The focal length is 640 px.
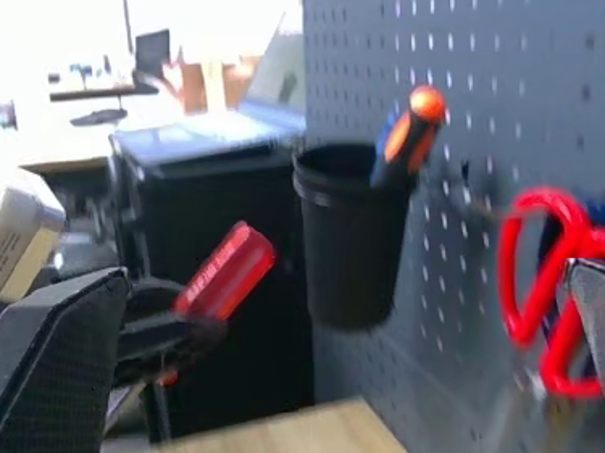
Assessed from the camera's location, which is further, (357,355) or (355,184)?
(357,355)

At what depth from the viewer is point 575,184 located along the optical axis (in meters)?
0.316

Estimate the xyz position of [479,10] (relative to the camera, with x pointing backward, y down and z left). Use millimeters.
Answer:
(-372, -126, -104)

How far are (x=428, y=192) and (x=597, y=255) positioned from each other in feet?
0.713

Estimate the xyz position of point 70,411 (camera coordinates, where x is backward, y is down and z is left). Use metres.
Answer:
(-0.078, 0.023, 0.029)

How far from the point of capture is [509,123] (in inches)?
14.16

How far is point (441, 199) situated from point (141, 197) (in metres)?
0.427

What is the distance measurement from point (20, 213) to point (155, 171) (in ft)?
1.762

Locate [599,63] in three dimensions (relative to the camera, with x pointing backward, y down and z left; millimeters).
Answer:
(-294, -75, -137)

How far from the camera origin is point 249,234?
304 mm

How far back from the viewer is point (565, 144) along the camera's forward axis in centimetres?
31.9

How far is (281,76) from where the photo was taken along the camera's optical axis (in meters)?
1.013

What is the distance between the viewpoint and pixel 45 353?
0.073m

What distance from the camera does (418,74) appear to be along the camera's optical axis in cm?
44.6

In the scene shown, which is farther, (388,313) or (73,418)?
(388,313)

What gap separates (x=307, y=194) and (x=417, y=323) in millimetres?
170

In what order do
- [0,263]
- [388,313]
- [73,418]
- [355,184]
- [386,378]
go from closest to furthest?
[73,418] → [0,263] → [355,184] → [388,313] → [386,378]

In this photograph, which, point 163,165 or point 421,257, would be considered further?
point 163,165

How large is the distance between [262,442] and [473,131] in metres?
0.360

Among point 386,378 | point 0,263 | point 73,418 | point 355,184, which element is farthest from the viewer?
point 386,378

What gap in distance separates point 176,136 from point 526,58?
66.3 centimetres

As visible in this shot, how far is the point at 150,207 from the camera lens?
757 millimetres

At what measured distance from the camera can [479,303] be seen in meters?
0.413
